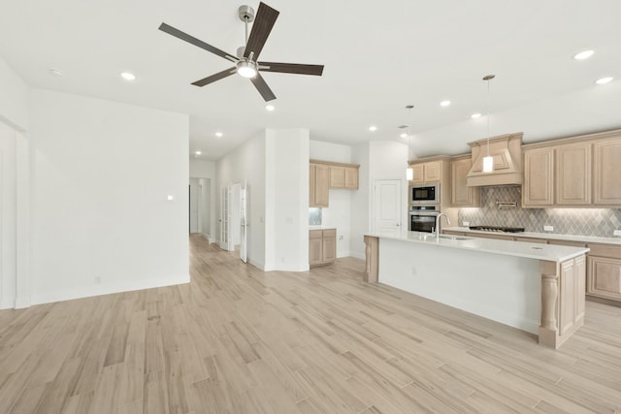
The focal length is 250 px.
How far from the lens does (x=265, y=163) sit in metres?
5.57

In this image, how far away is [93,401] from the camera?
1.89 meters

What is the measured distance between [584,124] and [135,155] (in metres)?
7.42

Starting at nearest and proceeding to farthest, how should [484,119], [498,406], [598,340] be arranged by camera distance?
[498,406]
[598,340]
[484,119]

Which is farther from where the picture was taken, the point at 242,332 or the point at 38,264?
the point at 38,264

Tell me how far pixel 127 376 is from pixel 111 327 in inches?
47.3

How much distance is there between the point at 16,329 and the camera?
298 centimetres

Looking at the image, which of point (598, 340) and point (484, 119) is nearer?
point (598, 340)

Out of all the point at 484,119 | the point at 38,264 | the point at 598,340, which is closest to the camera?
the point at 598,340

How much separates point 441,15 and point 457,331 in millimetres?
3234

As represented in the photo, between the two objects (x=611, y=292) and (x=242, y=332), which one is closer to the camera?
(x=242, y=332)

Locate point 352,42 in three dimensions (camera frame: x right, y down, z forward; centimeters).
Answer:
(43, -167, 258)

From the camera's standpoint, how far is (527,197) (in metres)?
4.75

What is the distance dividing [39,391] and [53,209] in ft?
9.30

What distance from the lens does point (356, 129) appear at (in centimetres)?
568

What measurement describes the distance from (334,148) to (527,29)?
15.9 feet

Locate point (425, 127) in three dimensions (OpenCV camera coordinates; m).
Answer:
(2.46, -1.70, 5.45)

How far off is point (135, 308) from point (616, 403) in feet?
16.4

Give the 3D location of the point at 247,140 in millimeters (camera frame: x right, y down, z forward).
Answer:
(-1598, -1710, 6508)

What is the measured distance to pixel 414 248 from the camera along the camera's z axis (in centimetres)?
419

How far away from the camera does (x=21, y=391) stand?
2008mm

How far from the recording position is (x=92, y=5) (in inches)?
83.7

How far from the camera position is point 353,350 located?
2.56 metres
